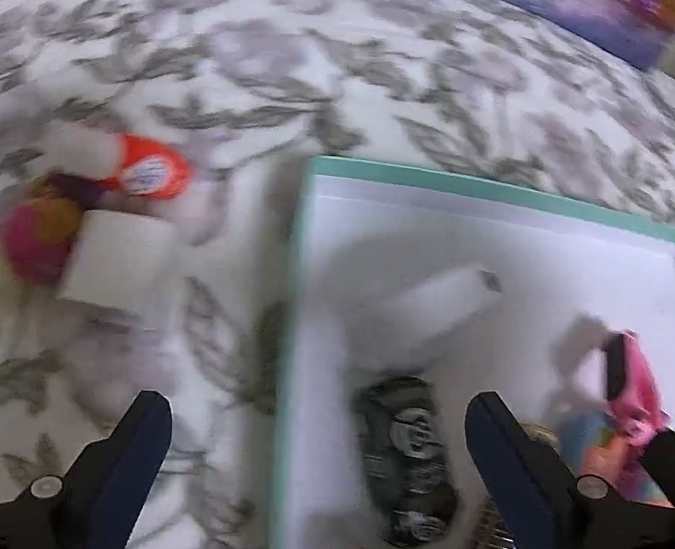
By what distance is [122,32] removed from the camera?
236 millimetres

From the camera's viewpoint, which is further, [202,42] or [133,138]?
[202,42]

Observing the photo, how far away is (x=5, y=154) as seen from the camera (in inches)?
7.62

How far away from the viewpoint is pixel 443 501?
0.516 feet

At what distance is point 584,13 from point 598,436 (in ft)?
1.196

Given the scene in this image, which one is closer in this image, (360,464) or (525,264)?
(360,464)

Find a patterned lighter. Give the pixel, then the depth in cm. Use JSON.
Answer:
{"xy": [489, 548], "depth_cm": 15.8}

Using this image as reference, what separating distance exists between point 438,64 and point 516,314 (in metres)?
0.172

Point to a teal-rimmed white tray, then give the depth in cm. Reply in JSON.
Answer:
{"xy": [497, 196], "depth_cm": 21.3}

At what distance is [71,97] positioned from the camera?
0.212 m

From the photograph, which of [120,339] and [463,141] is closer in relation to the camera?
[120,339]

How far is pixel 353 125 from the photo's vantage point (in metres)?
0.239

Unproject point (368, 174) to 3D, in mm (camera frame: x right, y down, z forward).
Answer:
(15, -46, 200)

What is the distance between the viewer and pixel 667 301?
0.245 meters

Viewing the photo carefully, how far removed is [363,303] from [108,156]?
12.6 cm

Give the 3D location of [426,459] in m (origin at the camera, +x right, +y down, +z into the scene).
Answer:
(0.034, 0.069, 0.155)

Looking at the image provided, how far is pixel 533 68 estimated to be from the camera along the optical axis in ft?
0.965

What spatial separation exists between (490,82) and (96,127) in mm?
254

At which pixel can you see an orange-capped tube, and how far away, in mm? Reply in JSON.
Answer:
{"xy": [145, 167], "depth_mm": 169}

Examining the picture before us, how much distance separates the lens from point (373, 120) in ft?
0.796

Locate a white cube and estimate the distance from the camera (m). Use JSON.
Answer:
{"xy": [115, 260], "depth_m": 0.163}
